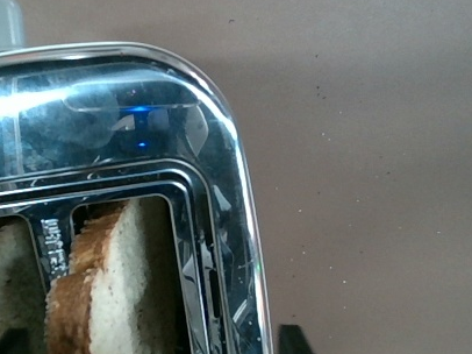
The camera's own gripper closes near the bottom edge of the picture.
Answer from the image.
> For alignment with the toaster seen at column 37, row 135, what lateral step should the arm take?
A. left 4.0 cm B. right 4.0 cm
A. left 4.0 cm
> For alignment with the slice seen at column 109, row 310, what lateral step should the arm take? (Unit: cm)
left 1.5 cm
